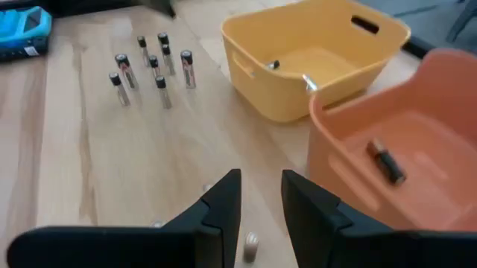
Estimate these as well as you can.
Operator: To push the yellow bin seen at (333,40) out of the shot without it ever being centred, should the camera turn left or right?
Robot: Left
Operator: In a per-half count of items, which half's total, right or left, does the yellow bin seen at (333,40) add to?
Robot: Right
